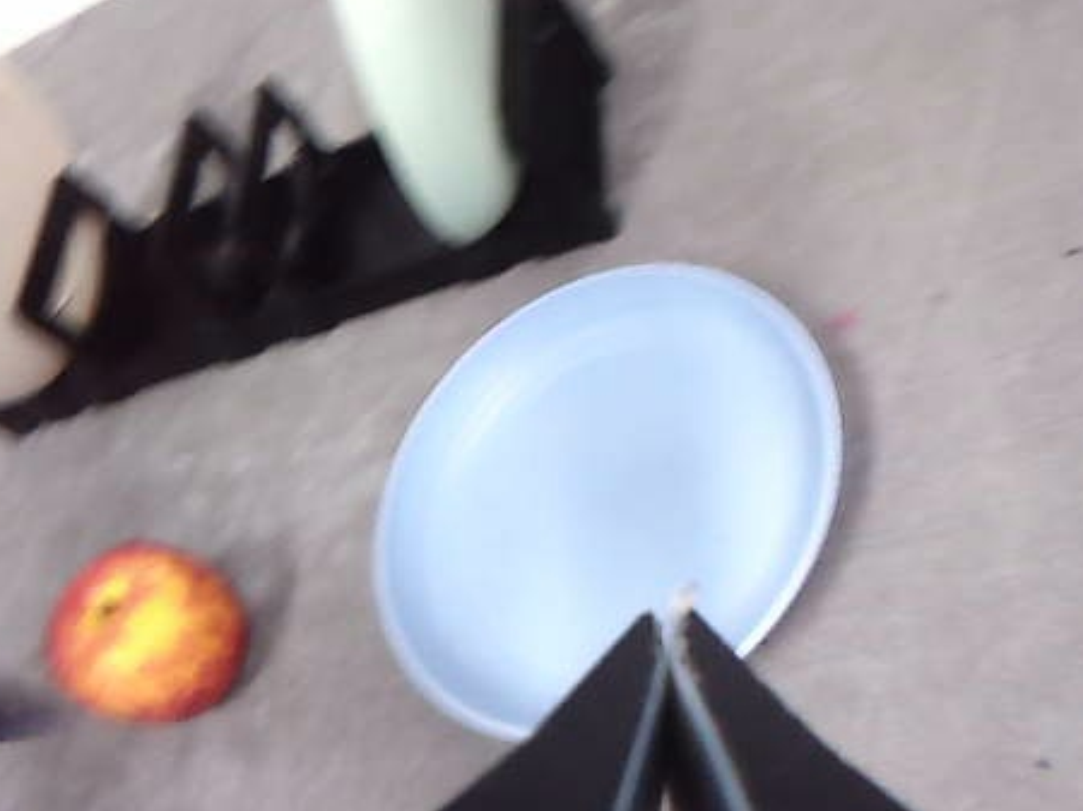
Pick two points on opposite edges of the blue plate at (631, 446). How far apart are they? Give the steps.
Actual span ≈ 19.9 cm
Edge pixels: (374, 573), (837, 401)
Span in the image = √((837 - 374)² + (573 - 401)²) = 494 px
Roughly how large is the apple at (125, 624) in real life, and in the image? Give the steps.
Actual span ≈ 7.9 cm
Edge pixels: (62, 593), (234, 679)
Span in the image = √((234 - 62)² + (679 - 593)²) = 192 px
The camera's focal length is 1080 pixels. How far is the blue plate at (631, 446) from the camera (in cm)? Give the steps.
Depth = focal length × actual span / span in the image = 1080 × 19.9 / 494 = 43.5 cm
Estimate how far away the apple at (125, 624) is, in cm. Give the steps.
Depth = focal length × actual span / span in the image = 1080 × 7.9 / 192 = 44.4 cm
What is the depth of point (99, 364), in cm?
59.0
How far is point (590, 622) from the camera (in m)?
0.419
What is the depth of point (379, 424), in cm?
51.8
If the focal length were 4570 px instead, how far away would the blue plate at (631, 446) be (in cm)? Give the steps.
Depth = focal length × actual span / span in the image = 4570 × 19.9 / 494 = 184.1 cm
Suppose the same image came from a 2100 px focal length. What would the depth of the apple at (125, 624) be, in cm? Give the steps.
Depth = focal length × actual span / span in the image = 2100 × 7.9 / 192 = 86.4 cm
